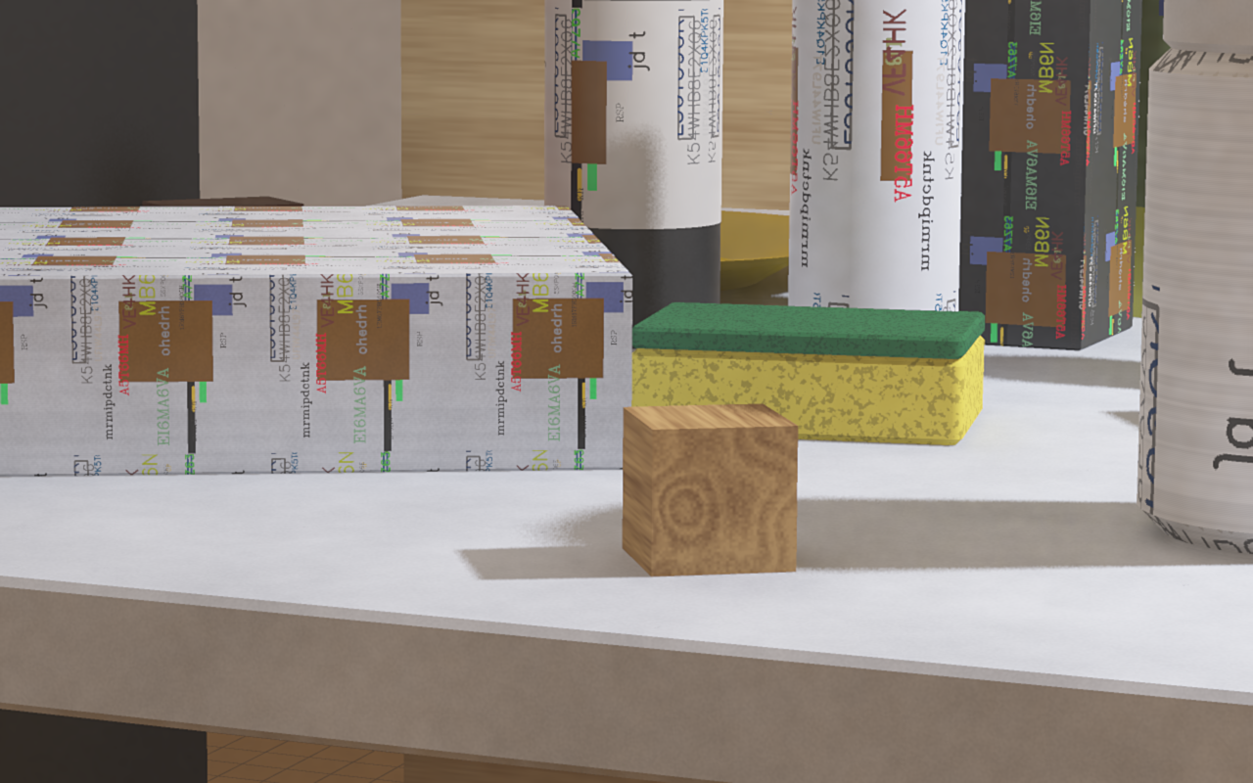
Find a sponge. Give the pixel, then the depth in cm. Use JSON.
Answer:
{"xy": [819, 367], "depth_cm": 89.7}

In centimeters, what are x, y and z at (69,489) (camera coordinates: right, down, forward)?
(-14.0, 2.5, 81.9)

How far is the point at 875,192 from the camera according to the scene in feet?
3.25

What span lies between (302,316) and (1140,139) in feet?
1.41

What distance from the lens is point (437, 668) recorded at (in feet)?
2.22

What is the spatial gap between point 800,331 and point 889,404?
32 millimetres

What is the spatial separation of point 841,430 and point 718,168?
0.718 feet

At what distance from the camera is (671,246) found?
1.08m

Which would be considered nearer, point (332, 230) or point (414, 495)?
point (414, 495)

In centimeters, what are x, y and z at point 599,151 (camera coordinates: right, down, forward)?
(-0.9, -7.9, 107.8)

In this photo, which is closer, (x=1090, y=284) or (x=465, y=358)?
(x=465, y=358)

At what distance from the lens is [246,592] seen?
699 millimetres

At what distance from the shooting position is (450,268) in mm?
852

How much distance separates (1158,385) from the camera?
75.7 cm

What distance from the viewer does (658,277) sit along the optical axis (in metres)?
1.08

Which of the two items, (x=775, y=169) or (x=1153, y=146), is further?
(x=775, y=169)

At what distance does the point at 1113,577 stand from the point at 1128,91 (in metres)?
0.43

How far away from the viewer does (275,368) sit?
2.754ft
